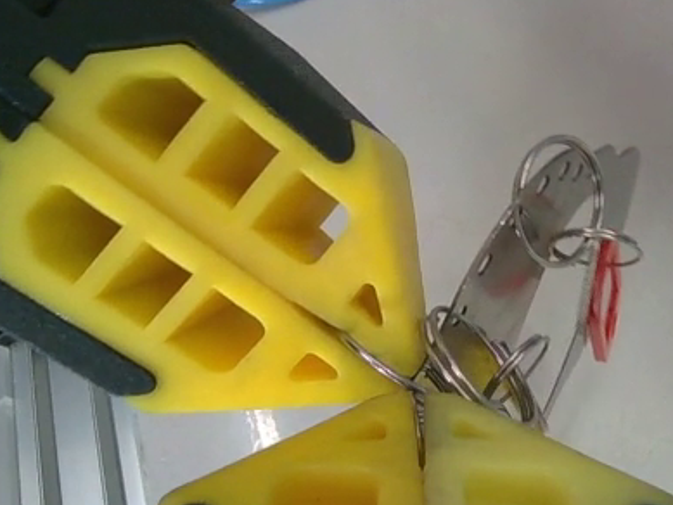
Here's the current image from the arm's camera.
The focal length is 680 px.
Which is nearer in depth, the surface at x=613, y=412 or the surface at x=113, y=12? The surface at x=113, y=12
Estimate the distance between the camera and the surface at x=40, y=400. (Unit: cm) 34.4 cm
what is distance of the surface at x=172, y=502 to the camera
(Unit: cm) 7.0 cm
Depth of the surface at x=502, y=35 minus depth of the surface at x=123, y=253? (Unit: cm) 24.2 cm
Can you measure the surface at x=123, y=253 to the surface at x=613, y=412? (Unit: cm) 21.3 cm
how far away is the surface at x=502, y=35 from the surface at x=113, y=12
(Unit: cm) 28.5 cm
